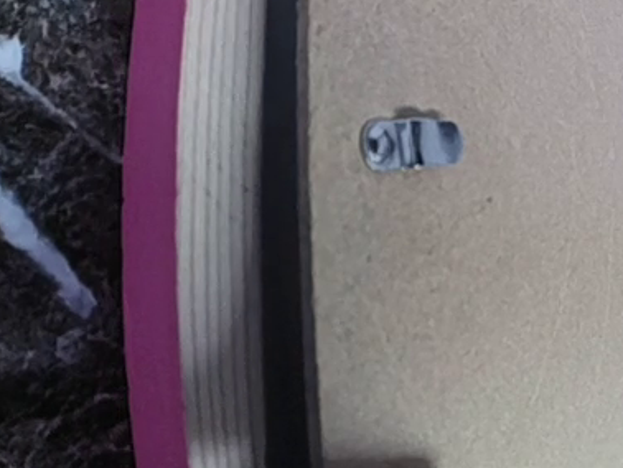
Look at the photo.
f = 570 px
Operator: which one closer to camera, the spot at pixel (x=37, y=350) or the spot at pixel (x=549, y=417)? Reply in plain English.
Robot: That's the spot at pixel (x=37, y=350).
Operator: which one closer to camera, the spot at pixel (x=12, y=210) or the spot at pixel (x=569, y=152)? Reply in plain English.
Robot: That's the spot at pixel (x=12, y=210).
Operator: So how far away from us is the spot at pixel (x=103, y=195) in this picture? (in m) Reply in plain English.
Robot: It's roughly 0.086 m from the lens.
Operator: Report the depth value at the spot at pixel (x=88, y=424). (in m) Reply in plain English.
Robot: Depth: 0.083 m.
